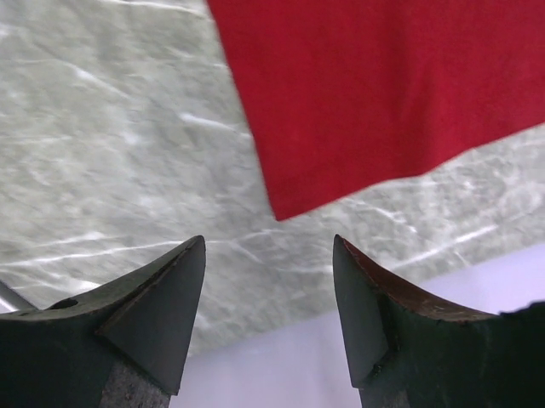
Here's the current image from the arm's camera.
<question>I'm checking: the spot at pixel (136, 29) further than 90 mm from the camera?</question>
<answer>Yes.</answer>
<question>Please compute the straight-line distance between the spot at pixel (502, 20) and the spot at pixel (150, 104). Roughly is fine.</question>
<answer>Roughly 162 mm.</answer>
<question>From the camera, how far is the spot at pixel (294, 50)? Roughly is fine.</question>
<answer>Roughly 143 mm.</answer>
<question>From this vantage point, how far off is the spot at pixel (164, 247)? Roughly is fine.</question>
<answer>Roughly 199 mm.</answer>
